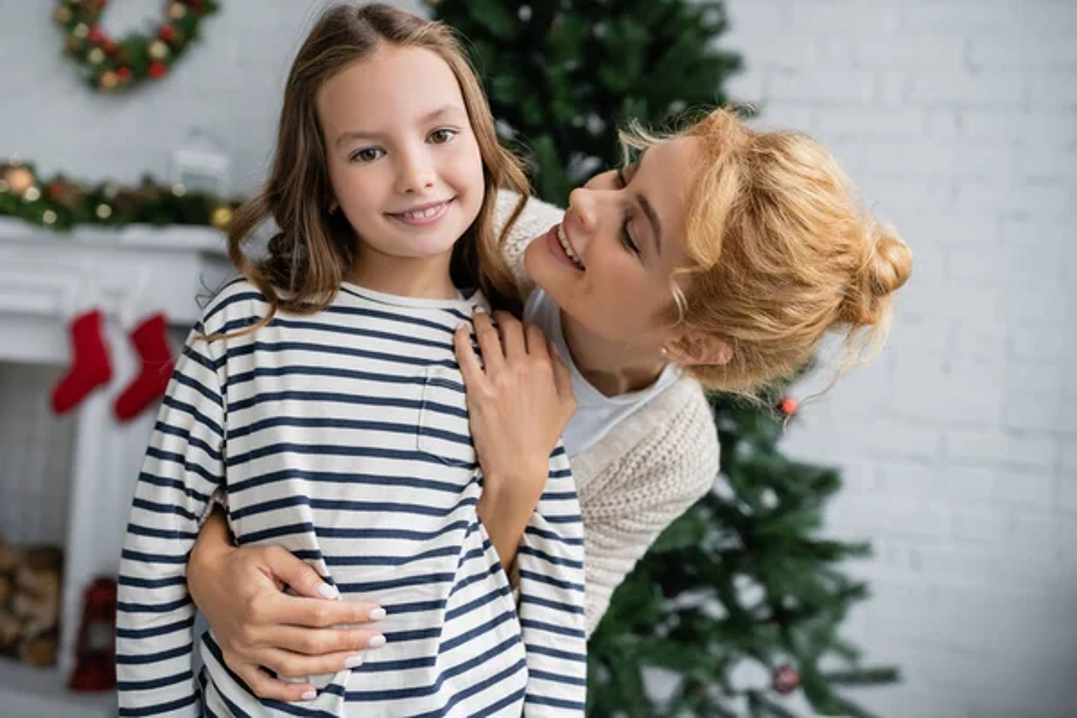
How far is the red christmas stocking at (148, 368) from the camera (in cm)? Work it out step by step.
Edges: (158, 312), (134, 419)
Real size ≈ 25.1 cm
Size in pixels = √((158 - 134)² + (419 - 312)²) = 110 px
Focal length ≈ 940 px
Depth = focal length · real size / size in pixels = 940 · 25.1 / 110 = 214.5 cm
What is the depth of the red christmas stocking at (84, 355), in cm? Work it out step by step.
Edges: (92, 309), (65, 413)
Real size ≈ 24.8 cm
Size in pixels = √((92 - 65)² + (413 - 309)²) = 107 px
Depth = focal length · real size / size in pixels = 940 · 24.8 / 107 = 217.9 cm
